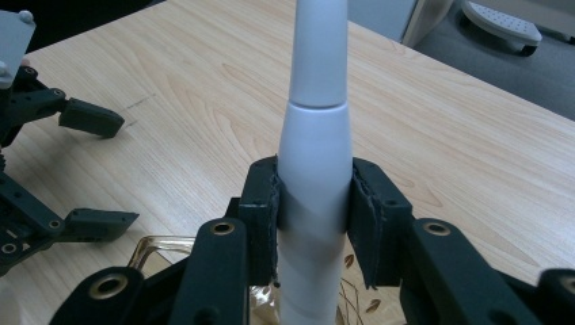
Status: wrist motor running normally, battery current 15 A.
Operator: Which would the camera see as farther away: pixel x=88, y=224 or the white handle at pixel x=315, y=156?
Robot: pixel x=88, y=224
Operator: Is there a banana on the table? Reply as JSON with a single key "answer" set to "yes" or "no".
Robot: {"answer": "no"}
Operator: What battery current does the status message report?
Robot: The status message reports a battery current of 15 A.
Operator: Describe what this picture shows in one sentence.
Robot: A black robotic gripper holds a smooth, pale cylindrical object upright over a light wood-grain table, with another black gripper visible at the left.
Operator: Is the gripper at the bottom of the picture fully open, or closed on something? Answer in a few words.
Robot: Closed on an object
